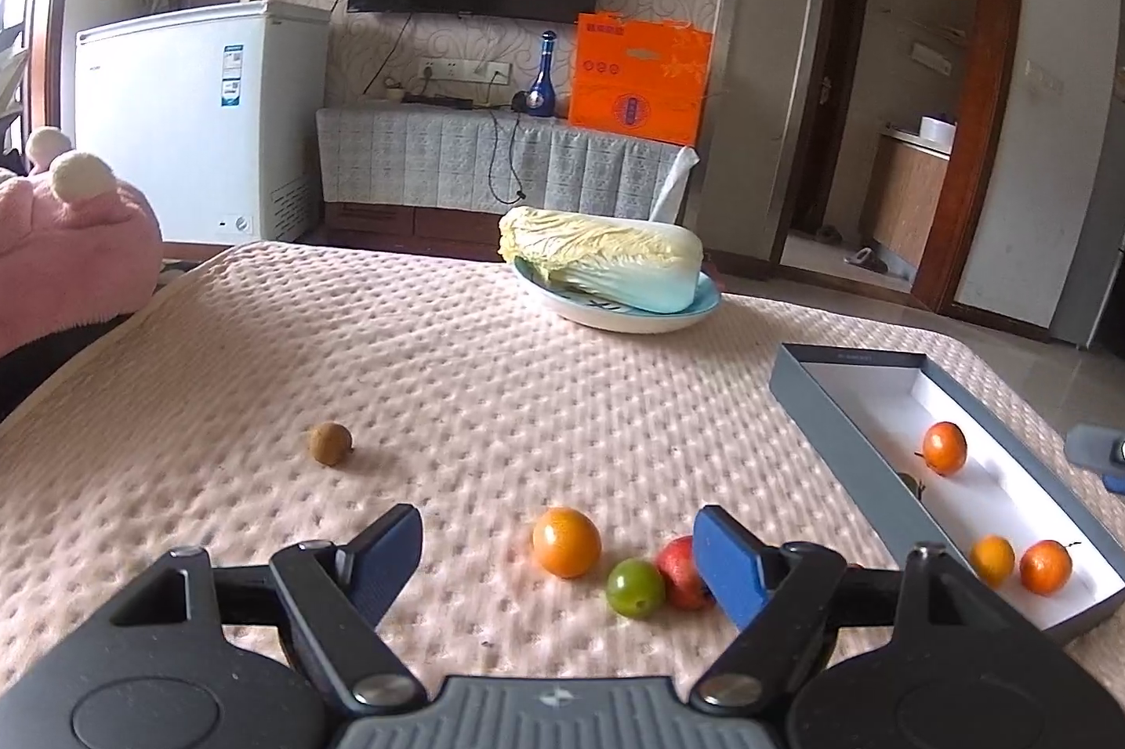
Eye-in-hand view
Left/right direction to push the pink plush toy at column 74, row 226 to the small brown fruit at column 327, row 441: right.
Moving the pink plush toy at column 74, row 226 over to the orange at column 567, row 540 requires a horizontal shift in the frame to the right.
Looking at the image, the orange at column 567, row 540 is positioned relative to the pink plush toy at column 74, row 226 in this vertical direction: down.
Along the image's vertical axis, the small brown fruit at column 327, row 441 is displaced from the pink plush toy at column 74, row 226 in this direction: down.
